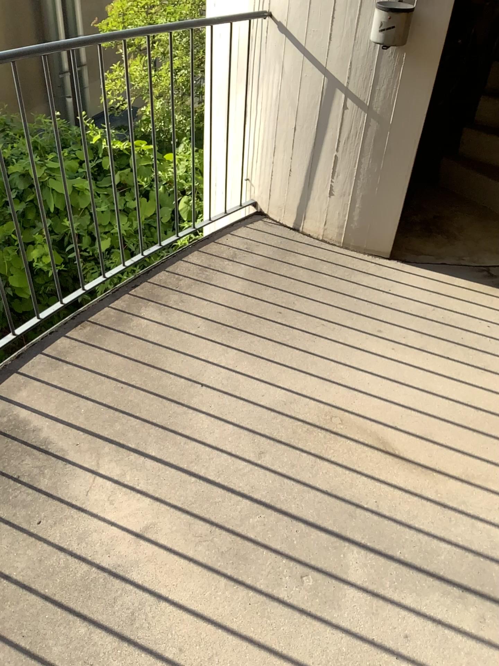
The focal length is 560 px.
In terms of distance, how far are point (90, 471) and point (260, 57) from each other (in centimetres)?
219

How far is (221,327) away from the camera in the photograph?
93.5 inches

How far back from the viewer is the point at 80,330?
2299 millimetres

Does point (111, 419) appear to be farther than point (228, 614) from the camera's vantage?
Yes

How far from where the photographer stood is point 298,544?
1.59m

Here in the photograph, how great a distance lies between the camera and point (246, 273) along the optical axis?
8.96 ft

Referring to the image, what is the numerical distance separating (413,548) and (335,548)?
23 cm

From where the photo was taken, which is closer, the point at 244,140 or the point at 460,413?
the point at 460,413

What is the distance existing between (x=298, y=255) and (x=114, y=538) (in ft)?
5.84

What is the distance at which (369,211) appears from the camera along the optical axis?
2.85 m

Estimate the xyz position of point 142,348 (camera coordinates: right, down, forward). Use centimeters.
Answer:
(-43, 7, 223)

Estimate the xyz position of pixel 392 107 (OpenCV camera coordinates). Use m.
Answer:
(0.65, -1.02, 2.53)

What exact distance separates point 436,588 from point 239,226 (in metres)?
2.12

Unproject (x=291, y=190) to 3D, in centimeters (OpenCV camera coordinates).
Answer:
(22, -77, 303)

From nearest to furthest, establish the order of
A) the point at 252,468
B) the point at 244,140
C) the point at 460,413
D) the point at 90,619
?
the point at 90,619, the point at 252,468, the point at 460,413, the point at 244,140

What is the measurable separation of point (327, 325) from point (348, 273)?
18.6 inches

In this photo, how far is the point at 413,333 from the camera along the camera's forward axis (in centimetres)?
245

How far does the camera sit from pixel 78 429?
187 cm

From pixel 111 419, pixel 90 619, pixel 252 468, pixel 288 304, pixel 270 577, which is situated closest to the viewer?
pixel 90 619

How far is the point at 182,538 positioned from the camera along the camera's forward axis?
5.18 ft

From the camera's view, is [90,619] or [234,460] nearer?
[90,619]

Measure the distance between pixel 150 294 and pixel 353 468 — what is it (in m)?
1.24

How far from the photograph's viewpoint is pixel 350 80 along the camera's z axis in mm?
2559
